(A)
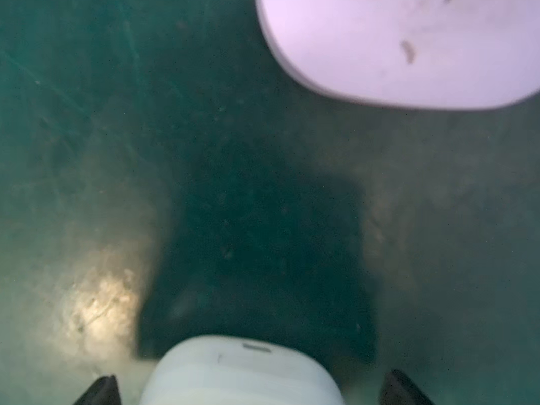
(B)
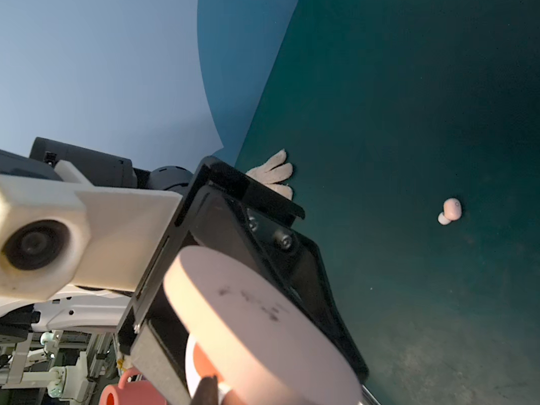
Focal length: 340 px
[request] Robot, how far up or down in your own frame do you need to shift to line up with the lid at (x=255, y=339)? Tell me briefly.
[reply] Moving 29 mm up aligns it.
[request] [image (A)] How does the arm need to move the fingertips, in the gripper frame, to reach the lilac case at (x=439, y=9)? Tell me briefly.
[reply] Move 34 mm to the right, 88 mm up and 2 mm forward.
